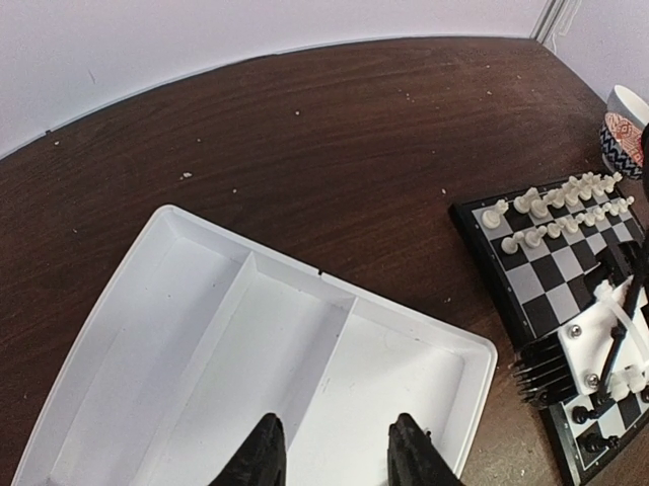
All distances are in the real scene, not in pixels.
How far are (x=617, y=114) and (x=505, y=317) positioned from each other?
41.4 cm

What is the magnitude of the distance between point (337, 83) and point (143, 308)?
33.2 centimetres

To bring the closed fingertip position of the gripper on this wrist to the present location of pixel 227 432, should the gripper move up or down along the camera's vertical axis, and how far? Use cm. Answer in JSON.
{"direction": "down", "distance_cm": 7.2}

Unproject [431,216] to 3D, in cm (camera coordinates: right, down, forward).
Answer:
(9.1, -3.4, 30.7)

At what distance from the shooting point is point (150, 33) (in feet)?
1.060

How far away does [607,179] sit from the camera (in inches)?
13.11

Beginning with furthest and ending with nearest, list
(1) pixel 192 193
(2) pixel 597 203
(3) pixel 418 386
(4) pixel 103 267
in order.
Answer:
(2) pixel 597 203, (1) pixel 192 193, (4) pixel 103 267, (3) pixel 418 386

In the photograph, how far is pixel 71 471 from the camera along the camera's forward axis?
0.171 meters

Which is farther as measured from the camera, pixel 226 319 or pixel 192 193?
pixel 192 193

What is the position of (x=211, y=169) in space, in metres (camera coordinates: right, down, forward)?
(-0.118, -0.080, 0.310)

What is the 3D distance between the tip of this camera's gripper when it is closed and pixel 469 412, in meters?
0.148

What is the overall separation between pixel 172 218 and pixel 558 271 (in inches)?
13.43

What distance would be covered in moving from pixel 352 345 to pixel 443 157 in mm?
224

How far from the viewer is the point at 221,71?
0.387 meters

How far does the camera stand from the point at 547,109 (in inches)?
16.76

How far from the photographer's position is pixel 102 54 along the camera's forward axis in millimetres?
309

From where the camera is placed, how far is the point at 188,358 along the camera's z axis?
8.97 inches

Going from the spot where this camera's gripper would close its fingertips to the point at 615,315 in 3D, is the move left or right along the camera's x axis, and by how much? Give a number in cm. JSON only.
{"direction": "right", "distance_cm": 13.5}

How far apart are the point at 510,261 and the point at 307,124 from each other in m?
0.246

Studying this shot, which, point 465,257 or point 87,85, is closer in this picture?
point 465,257

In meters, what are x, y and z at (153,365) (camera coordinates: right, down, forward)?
(-0.134, 0.084, 0.221)

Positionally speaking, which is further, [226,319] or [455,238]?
[455,238]

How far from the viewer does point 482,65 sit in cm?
45.9

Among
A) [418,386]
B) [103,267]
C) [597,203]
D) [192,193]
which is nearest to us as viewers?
[418,386]

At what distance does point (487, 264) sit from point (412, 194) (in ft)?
0.318

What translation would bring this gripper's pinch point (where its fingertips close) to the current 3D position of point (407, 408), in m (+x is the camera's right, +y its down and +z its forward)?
(0.052, 0.060, 0.132)

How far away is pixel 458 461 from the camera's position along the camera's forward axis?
0.178m
